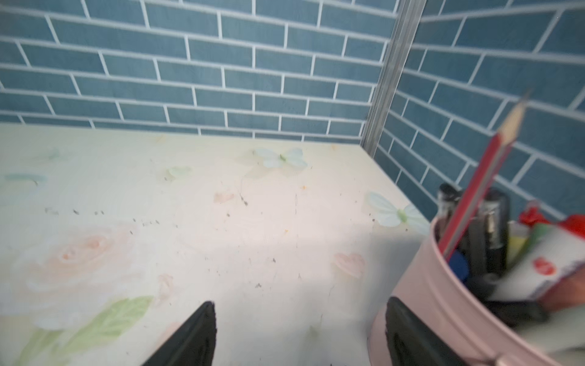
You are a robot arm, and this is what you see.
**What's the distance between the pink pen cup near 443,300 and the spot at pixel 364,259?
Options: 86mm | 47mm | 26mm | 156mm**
156mm

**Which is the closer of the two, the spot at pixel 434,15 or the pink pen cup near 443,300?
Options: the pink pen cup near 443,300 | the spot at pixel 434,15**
the pink pen cup near 443,300

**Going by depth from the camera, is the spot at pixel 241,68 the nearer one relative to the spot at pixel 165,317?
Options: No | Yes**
No

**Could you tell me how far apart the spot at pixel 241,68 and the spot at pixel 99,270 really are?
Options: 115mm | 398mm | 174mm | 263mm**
398mm

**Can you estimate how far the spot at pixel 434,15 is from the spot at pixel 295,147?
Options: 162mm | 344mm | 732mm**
344mm

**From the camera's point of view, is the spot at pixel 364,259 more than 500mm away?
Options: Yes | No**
No

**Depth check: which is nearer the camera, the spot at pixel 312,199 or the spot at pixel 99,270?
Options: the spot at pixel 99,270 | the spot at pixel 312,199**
the spot at pixel 99,270

